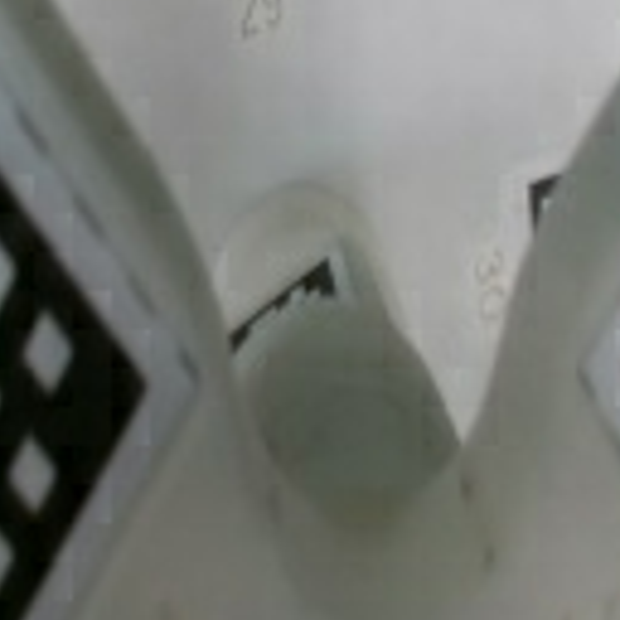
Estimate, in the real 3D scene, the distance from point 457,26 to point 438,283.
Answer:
around 3.1cm
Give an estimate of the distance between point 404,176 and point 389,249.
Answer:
around 0.9cm
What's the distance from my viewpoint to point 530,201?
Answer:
around 17.0cm
